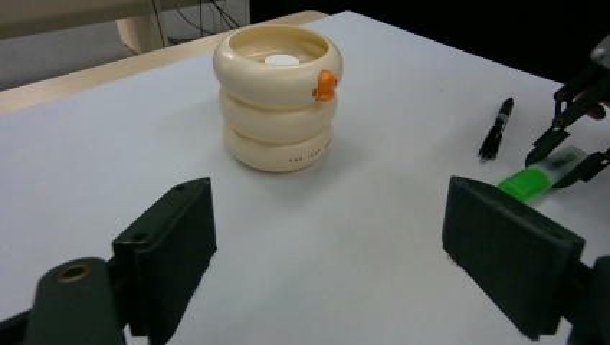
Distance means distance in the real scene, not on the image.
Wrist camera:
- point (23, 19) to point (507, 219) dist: 165.8 cm
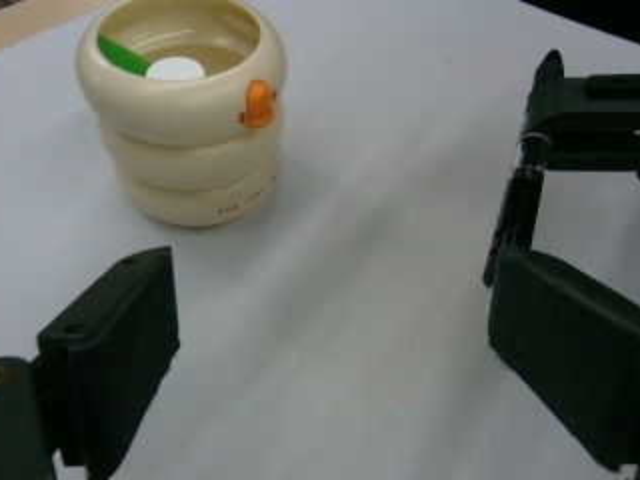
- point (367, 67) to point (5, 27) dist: 33.8 cm
